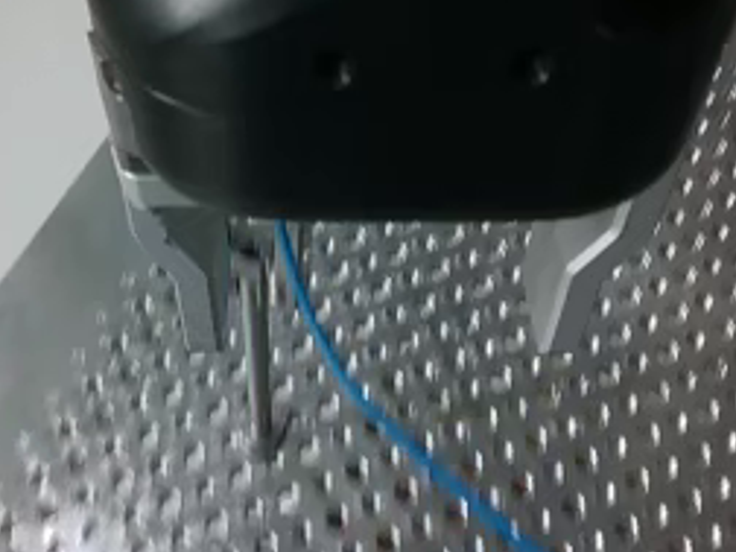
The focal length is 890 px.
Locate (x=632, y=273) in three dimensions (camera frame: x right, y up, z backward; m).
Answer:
(0.117, 0.001, -0.403)

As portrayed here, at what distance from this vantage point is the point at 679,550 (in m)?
0.337

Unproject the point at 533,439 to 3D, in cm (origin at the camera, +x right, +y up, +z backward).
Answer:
(6.5, -6.5, -35.9)

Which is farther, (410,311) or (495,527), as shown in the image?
(410,311)

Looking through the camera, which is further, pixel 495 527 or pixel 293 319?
pixel 293 319

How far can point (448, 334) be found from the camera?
0.379 metres

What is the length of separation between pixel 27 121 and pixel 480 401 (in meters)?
0.258

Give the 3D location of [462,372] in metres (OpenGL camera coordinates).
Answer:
(0.039, -0.040, -0.369)

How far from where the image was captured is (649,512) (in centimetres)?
34.4

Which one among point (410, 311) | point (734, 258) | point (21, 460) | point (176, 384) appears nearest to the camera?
point (21, 460)

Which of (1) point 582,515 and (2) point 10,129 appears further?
(2) point 10,129

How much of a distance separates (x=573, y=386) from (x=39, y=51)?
0.317 metres

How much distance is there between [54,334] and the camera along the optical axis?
36.4 cm

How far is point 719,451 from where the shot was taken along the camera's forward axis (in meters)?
0.360

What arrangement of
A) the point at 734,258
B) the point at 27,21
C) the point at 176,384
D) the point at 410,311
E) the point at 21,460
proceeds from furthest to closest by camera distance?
the point at 27,21
the point at 734,258
the point at 410,311
the point at 176,384
the point at 21,460

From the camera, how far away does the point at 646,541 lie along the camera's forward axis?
33.8 cm

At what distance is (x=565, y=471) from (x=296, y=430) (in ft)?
0.345

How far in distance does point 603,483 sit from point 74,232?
0.247 metres

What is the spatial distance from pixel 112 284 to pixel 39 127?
10.5cm

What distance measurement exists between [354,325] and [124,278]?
0.103 meters

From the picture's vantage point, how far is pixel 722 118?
1.499ft

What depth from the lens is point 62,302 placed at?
0.373 m

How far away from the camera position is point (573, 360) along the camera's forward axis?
14.80 inches
